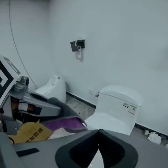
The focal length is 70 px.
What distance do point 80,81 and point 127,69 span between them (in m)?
0.804

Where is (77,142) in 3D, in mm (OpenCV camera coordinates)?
(-11, 64, 60)

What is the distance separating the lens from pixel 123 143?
46 mm

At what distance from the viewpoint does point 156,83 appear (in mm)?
402

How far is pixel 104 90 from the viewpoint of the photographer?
1.788 ft

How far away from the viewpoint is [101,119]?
1.605 feet

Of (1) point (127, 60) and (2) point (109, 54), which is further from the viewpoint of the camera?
(2) point (109, 54)

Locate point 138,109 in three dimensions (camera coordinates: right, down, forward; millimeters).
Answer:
(366, 165, 344)

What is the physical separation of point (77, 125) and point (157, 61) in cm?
72.7

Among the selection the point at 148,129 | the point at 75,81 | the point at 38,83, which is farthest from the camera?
the point at 38,83

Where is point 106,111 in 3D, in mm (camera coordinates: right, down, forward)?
(199, 251, 554)

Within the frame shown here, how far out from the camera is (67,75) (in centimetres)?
142.5

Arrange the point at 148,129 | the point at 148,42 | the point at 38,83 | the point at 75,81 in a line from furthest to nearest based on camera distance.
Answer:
1. the point at 38,83
2. the point at 75,81
3. the point at 148,129
4. the point at 148,42

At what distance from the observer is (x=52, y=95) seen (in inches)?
46.48

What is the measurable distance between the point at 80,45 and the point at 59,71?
99.0 centimetres

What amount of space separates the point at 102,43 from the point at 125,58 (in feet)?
0.993

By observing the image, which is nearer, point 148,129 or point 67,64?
point 148,129

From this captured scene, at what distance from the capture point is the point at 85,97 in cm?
127.9

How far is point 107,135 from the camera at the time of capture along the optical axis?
0.225 ft

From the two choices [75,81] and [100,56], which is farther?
[75,81]

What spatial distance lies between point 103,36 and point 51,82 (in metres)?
1.184

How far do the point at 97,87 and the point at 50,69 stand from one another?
1.337 metres

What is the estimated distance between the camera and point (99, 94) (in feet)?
1.899
